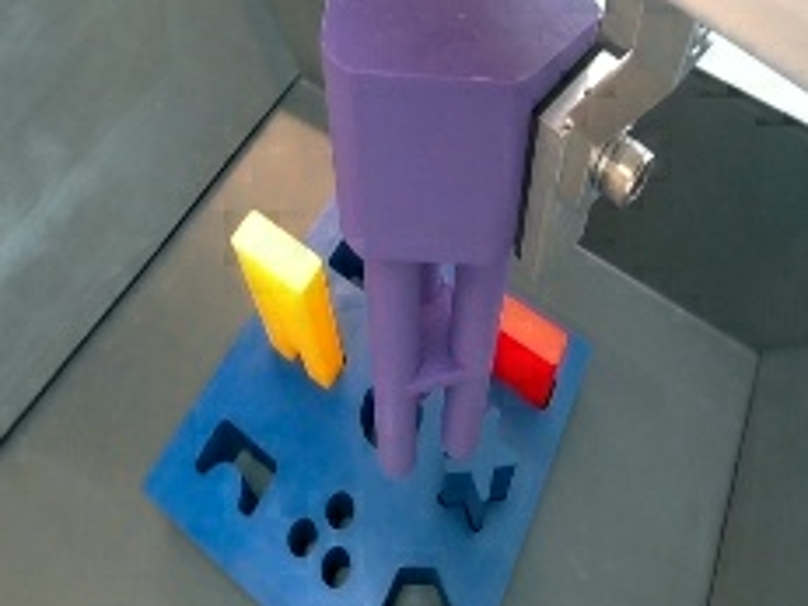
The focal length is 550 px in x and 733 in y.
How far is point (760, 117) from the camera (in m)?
0.38
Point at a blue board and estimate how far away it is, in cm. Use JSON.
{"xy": [313, 537], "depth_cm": 36.8}
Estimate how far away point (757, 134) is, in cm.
38.2
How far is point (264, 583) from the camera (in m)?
0.34
